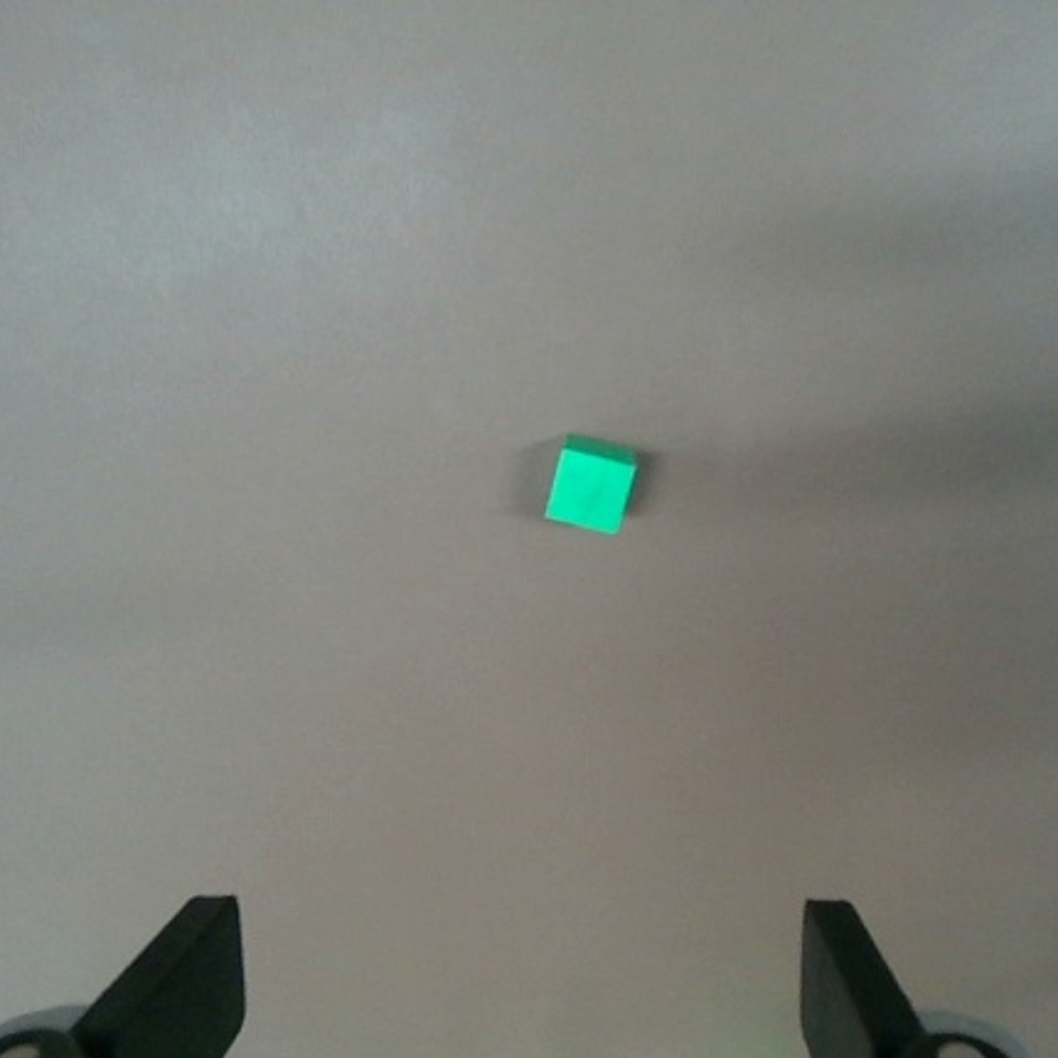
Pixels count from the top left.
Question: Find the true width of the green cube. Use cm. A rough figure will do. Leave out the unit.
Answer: 4

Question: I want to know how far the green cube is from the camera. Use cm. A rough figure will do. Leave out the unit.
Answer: 45

